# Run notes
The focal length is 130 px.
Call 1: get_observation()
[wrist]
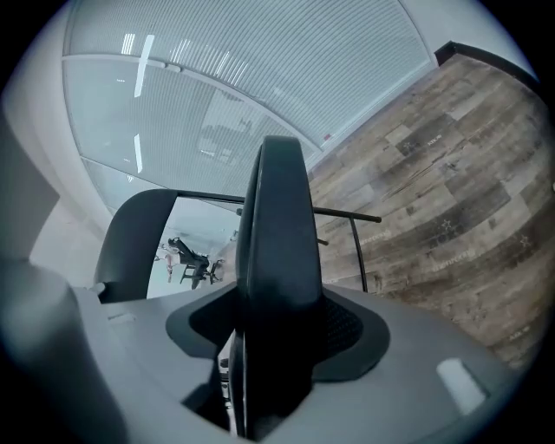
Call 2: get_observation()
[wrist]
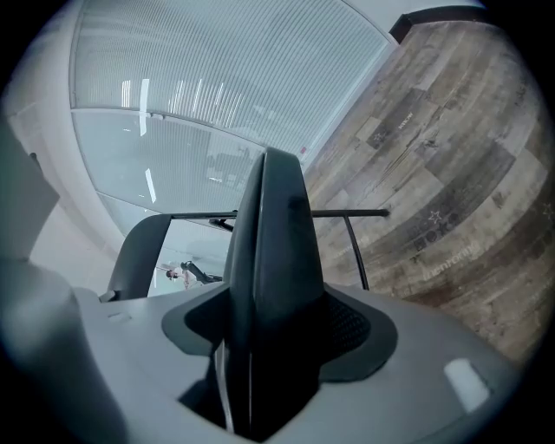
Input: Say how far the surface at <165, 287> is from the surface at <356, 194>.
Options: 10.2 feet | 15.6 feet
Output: 15.6 feet
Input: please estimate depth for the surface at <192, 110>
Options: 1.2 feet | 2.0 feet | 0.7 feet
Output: 2.0 feet
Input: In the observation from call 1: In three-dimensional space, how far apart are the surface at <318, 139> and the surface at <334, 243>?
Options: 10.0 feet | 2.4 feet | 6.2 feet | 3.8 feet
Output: 2.4 feet
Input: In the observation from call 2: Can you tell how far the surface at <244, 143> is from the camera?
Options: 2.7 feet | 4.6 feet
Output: 2.7 feet
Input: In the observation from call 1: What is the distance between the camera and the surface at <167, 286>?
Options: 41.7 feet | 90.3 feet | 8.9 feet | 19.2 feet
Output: 8.9 feet
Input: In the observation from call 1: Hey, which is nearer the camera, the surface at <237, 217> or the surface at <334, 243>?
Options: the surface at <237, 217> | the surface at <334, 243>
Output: the surface at <334, 243>
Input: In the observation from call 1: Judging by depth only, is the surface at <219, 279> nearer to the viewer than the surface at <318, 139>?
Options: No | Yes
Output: No
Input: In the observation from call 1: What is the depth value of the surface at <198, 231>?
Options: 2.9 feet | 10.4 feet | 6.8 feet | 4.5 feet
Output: 6.8 feet
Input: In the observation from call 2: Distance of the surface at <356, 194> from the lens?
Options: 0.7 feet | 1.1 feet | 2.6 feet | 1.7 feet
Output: 1.7 feet
